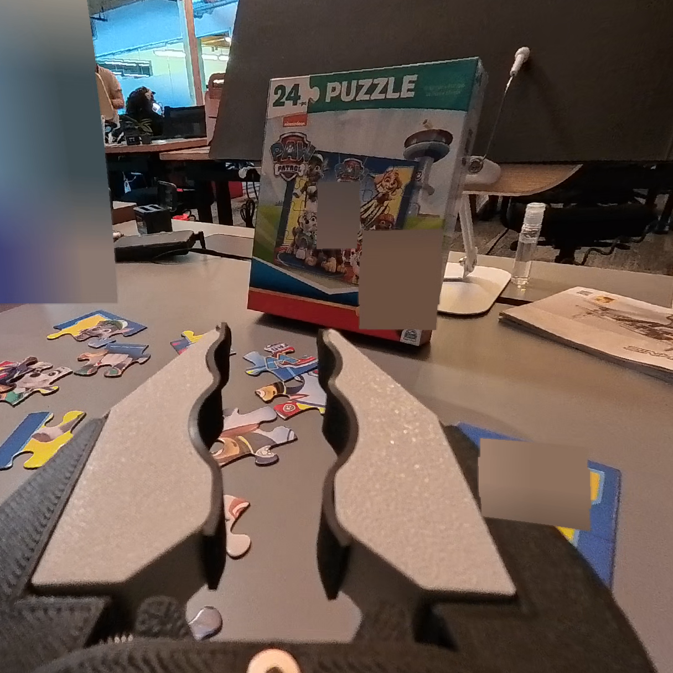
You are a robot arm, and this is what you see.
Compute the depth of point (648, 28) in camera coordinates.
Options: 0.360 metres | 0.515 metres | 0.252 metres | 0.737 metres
0.360 metres
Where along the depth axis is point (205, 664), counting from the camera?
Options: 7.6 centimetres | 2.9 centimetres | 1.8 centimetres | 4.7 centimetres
4.7 centimetres
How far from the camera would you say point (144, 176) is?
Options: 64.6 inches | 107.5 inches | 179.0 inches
107.5 inches
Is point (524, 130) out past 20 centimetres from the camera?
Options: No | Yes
Yes
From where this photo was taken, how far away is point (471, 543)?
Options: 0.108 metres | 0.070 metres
0.070 metres
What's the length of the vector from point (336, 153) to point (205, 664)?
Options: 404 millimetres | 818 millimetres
404 millimetres
